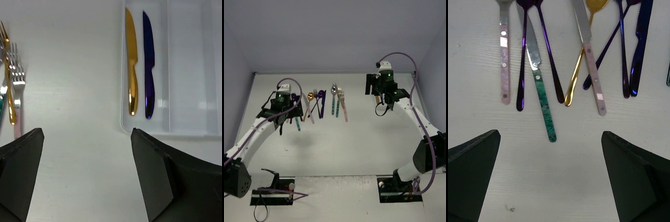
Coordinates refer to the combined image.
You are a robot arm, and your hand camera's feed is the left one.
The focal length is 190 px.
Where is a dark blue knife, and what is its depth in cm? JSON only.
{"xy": [148, 64], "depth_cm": 35.2}
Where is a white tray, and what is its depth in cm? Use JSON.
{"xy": [184, 133], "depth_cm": 33.4}
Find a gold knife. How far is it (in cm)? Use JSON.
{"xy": [131, 64], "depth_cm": 35.4}
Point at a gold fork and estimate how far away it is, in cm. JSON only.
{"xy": [7, 74], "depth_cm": 36.9}
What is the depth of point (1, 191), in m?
0.08
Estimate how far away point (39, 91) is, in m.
0.37
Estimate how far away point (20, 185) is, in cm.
10.2
